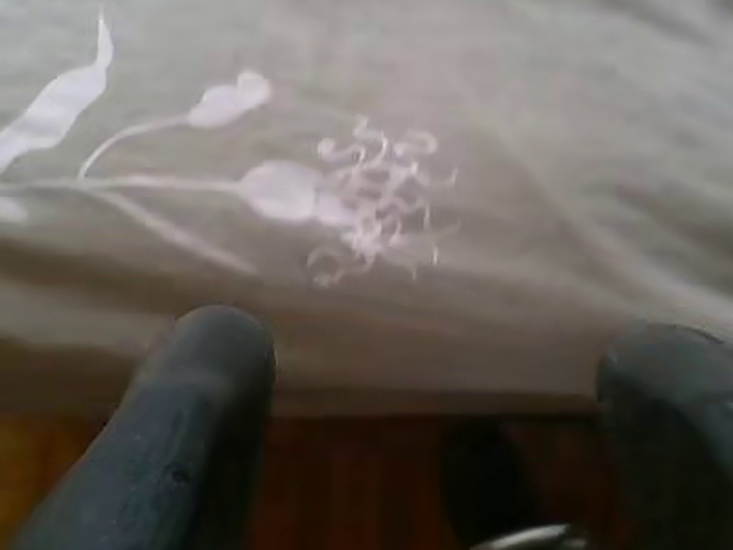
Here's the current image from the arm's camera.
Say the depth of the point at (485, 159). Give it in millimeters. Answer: ~255 mm
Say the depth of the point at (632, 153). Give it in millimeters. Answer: ~255 mm
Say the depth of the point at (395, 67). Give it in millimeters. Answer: ~261 mm
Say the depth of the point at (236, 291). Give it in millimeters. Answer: ~262 mm
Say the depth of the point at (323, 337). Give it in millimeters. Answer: ~274 mm
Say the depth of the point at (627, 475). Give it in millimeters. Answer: ~92 mm
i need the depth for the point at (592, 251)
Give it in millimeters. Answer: ~255 mm
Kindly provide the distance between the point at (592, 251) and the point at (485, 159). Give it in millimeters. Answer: ~49 mm
